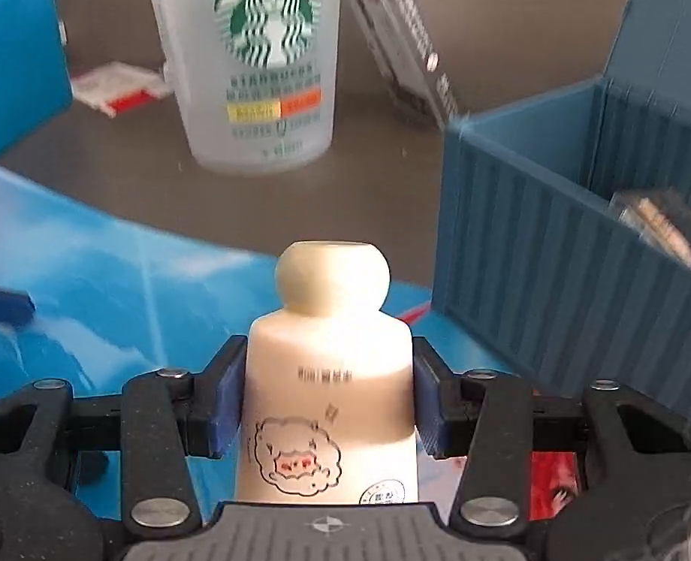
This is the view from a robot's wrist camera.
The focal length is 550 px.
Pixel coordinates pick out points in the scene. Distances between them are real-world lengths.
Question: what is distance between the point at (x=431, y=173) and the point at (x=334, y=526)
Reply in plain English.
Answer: As the crow flies, the point at (x=431, y=173) to the point at (x=334, y=526) is 13.3 inches.

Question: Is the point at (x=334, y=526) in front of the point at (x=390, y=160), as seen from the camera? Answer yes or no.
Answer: yes

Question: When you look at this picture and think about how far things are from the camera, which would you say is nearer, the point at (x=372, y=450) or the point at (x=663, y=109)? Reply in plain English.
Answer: Out of the point at (x=372, y=450) and the point at (x=663, y=109), closest to the camera is the point at (x=372, y=450).

